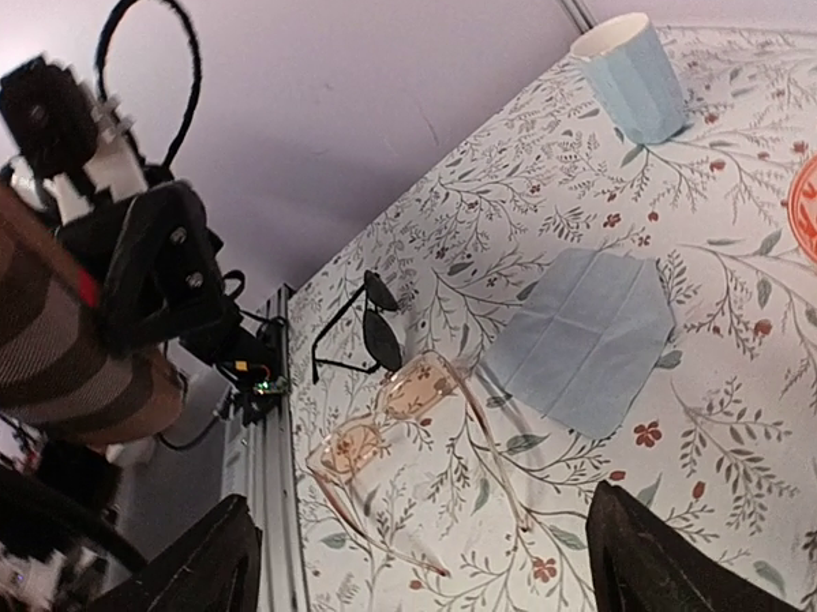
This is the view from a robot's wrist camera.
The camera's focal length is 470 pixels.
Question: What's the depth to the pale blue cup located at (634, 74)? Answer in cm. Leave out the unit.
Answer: 33.4

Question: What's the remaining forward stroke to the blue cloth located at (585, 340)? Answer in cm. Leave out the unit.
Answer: 20.1

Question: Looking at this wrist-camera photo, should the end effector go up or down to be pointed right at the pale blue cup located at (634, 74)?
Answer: up

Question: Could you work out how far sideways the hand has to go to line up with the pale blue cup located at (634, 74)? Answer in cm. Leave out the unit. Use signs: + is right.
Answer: 18.2

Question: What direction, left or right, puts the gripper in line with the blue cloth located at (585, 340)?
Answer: right

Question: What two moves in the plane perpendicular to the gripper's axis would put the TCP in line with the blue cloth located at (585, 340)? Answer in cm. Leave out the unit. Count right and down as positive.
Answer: 11.7, 8.2

